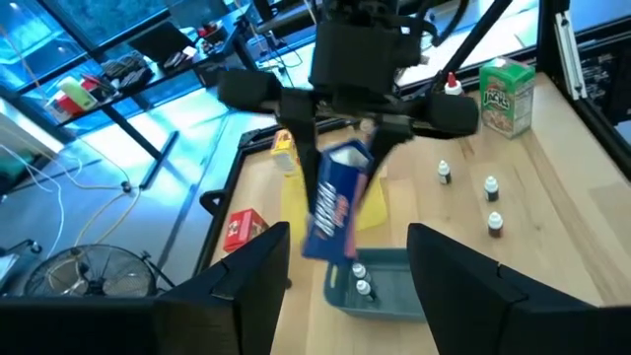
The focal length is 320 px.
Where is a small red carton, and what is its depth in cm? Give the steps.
Pixel: (246, 223)
Endpoints: (226, 236), (259, 215)
Apparent size = sqrt((259 - 226)^2 + (236 - 215)^2) = 39 px
Physical size ≈ 6.3 cm
Depth = focal length * physical size / apparent size = 320 * 6.3 / 39 = 51.7 cm
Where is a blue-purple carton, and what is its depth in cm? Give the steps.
Pixel: (347, 158)
Endpoints: (327, 260), (348, 141)
Apparent size = sqrt((348 - 327)^2 + (260 - 141)^2) = 121 px
Physical size ≈ 8.1 cm
Depth = focal length * physical size / apparent size = 320 * 8.1 / 121 = 21.4 cm
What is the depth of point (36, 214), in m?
3.421
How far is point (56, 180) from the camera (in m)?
3.834
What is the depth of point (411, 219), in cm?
53.8
